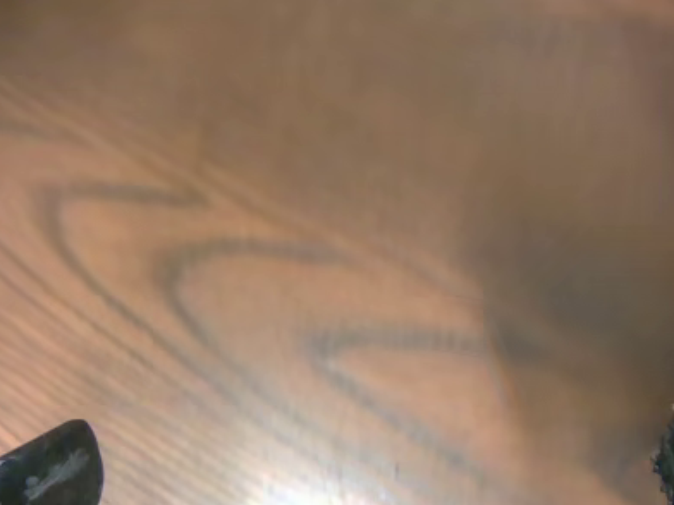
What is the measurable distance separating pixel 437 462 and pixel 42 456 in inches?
7.67

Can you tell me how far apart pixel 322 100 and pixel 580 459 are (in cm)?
22.4

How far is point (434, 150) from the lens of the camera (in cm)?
29.0

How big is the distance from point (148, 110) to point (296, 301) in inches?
6.14

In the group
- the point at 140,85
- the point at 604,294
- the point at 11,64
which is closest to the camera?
the point at 604,294

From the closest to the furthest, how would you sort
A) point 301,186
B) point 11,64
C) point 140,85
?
point 301,186 → point 140,85 → point 11,64

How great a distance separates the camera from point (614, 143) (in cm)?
26.8

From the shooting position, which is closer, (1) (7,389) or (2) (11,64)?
(1) (7,389)

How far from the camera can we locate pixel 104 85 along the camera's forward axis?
0.359 metres

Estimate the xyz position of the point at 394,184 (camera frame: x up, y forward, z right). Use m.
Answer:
(0.035, 0.290, 0.030)

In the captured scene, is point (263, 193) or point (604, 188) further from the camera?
point (263, 193)

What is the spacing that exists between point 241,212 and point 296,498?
0.490ft

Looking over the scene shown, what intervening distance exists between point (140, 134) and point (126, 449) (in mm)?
179

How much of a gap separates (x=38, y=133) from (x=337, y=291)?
22.4 cm

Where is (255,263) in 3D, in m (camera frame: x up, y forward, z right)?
(-0.006, 0.296, -0.042)

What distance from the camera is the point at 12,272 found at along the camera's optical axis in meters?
0.333

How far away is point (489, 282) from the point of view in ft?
0.860

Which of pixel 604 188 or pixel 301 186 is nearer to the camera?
pixel 604 188

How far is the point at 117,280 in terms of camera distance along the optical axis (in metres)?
0.313

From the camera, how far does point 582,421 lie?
0.234 m

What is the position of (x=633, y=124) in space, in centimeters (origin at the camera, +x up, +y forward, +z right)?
(6.3, 26.8, 14.6)

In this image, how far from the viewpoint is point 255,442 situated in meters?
0.267

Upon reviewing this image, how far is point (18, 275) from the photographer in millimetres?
331
